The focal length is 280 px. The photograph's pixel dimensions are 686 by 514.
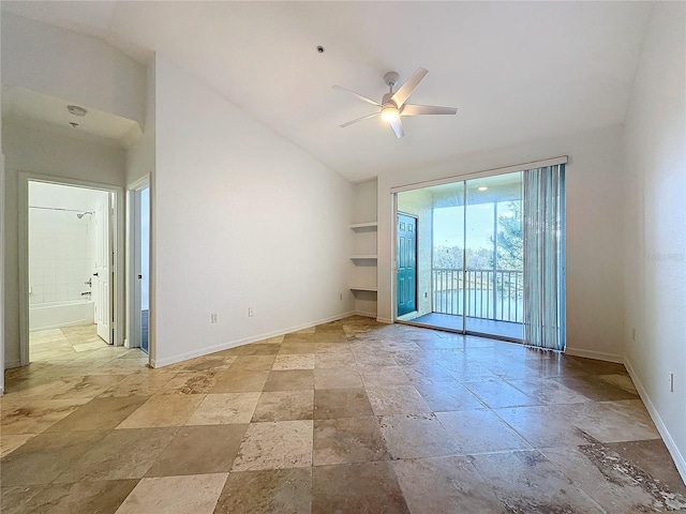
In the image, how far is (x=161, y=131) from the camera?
299 centimetres

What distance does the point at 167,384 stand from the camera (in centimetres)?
258

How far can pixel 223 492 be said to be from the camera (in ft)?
4.58

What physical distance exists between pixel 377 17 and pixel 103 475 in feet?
11.8

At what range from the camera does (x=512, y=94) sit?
2900 millimetres

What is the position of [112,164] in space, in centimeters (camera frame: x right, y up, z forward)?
(-299, 120, 363)

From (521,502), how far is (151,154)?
160 inches

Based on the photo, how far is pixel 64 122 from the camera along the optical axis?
122 inches

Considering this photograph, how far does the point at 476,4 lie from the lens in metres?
2.10

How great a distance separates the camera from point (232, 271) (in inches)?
144

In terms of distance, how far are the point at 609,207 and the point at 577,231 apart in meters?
0.38

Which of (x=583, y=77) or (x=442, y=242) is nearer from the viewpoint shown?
(x=583, y=77)

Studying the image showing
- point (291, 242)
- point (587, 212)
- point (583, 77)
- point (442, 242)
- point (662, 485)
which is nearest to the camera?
point (662, 485)

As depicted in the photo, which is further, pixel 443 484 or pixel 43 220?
pixel 43 220

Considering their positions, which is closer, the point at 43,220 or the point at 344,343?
the point at 344,343

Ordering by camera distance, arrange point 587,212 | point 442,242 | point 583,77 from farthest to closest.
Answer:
1. point 442,242
2. point 587,212
3. point 583,77

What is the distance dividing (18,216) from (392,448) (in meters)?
4.33

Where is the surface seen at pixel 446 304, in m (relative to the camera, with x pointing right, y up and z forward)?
(2.17, -1.00, 5.88)

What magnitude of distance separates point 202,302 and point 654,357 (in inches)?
164

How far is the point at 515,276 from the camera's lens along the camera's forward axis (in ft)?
16.9

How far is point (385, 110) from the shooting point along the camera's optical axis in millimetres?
2670

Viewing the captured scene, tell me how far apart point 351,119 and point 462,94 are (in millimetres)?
1354

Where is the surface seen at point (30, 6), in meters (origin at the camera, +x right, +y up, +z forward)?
(-2.68, 2.14, 2.41)
